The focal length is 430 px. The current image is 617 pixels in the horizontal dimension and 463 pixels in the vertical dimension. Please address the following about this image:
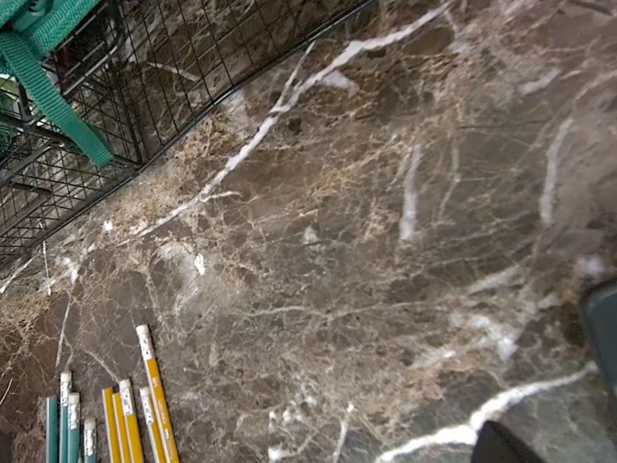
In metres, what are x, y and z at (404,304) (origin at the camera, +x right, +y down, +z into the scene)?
(0.041, 0.031, 0.215)

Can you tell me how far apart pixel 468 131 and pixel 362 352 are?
0.107 metres

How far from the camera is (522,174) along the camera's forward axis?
206mm

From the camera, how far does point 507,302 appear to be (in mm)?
204

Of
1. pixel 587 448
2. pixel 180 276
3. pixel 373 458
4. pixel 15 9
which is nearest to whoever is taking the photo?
pixel 15 9

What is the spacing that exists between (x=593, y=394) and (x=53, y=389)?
298 millimetres

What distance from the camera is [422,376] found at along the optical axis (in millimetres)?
211

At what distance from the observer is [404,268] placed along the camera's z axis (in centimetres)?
21.6

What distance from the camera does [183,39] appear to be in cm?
26.0

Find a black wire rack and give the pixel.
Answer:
(208, 47)

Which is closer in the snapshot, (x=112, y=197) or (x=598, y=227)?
(x=598, y=227)

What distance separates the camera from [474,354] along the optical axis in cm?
20.6

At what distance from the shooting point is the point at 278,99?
24.0cm

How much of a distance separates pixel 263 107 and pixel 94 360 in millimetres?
188

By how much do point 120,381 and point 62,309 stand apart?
7.1 centimetres

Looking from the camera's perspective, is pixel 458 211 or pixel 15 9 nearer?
pixel 15 9

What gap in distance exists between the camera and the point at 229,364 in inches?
9.38

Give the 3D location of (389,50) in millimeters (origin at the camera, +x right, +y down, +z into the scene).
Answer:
(38, -84, 224)
